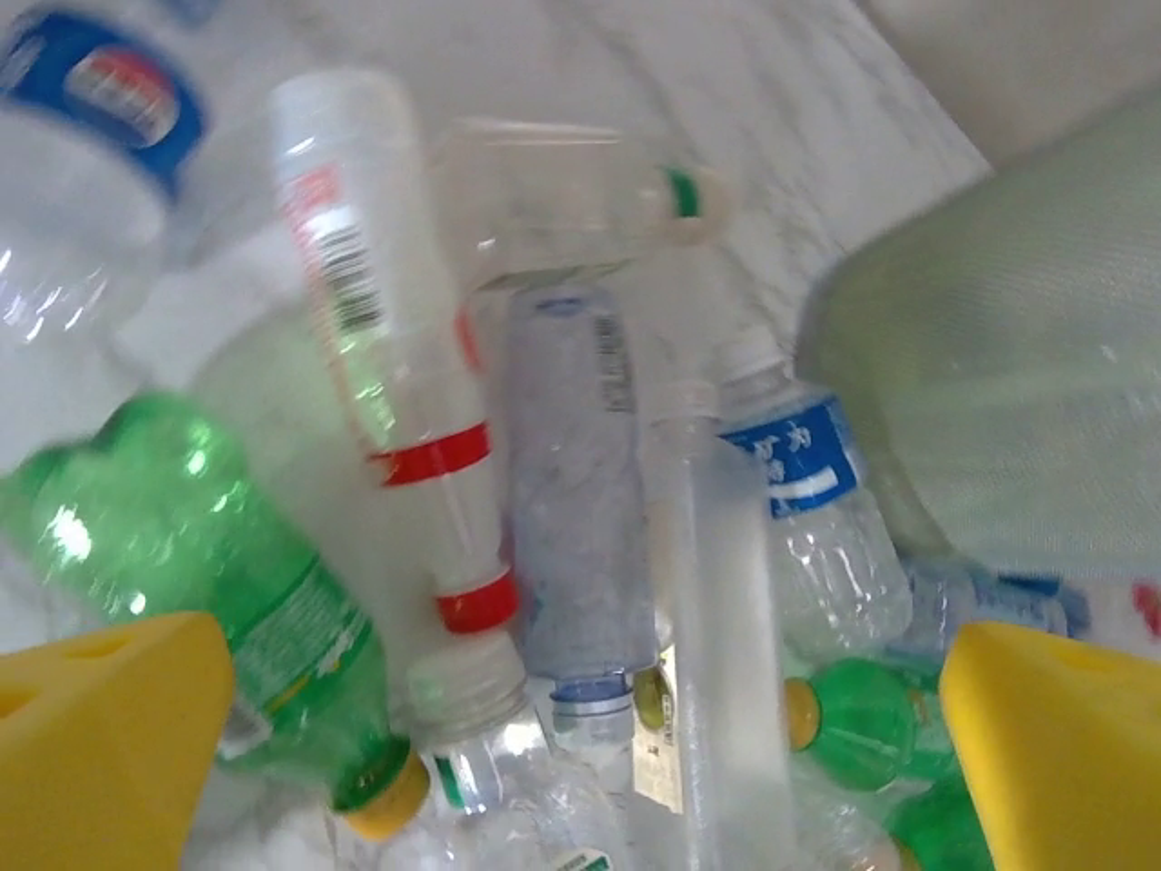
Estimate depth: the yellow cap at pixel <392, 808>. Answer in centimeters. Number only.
23.3
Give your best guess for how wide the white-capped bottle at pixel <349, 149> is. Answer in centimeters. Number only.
4.9
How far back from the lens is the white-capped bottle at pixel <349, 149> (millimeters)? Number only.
237
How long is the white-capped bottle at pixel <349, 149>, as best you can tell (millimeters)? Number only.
201
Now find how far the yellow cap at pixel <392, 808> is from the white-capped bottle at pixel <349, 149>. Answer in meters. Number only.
0.220
